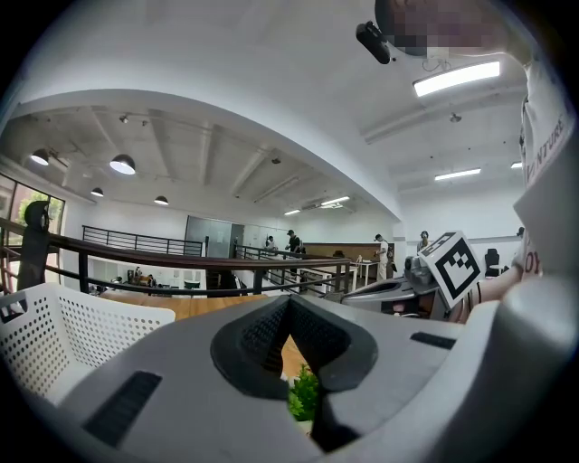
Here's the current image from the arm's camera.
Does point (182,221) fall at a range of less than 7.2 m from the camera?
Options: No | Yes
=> Yes
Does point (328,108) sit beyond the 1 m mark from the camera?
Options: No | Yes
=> Yes
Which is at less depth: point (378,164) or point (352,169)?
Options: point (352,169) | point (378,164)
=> point (352,169)
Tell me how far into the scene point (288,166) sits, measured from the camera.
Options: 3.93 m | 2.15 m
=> 3.93 m
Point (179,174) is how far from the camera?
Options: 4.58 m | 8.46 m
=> 4.58 m
